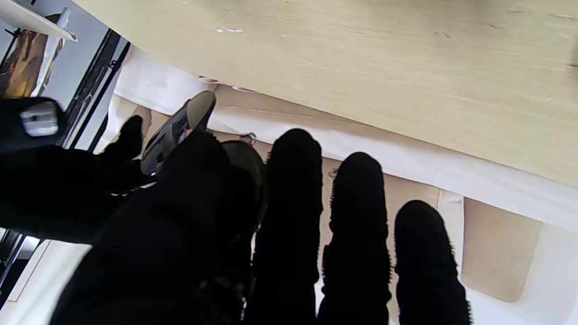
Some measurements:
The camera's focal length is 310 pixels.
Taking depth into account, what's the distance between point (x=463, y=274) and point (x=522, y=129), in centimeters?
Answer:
19.6 cm
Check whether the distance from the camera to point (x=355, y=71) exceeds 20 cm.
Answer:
Yes
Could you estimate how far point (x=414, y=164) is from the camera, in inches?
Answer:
19.7 in
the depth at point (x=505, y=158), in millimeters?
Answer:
426 mm
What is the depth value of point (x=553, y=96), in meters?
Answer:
0.286 m
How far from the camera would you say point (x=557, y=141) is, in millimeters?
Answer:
343 mm
